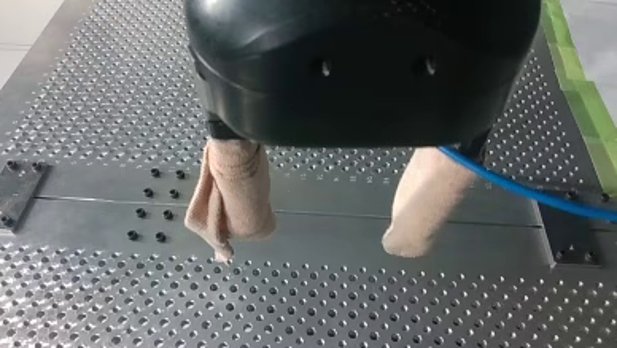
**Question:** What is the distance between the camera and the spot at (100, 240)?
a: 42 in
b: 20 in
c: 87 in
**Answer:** b

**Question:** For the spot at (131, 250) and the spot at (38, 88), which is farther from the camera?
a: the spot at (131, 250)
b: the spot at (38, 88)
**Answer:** b

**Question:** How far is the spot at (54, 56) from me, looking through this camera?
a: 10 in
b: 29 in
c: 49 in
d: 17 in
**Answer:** b

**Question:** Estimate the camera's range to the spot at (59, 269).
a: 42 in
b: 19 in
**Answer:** b

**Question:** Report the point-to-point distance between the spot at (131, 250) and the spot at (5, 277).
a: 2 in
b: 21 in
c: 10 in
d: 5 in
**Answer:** d

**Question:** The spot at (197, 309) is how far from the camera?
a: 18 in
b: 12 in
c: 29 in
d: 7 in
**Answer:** a

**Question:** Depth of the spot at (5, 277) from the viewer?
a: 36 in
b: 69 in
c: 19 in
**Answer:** c

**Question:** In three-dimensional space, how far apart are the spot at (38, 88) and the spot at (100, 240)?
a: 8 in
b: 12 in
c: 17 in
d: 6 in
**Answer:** b

